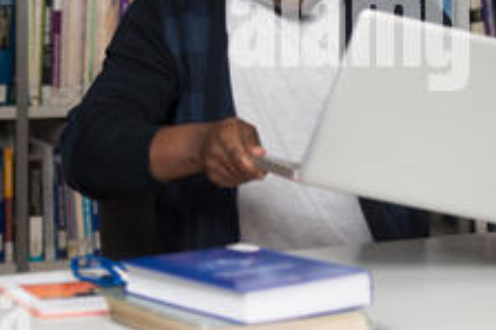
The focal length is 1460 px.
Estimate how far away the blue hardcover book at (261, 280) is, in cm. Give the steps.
Edge pixels: (124, 285), (371, 285)
Physical size ≈ 21.5 cm
Size in the image = 371 - 124 = 247 px
Depth = focal length * physical size / size in the image = 1460 * 21.5 / 247 = 127.1 cm
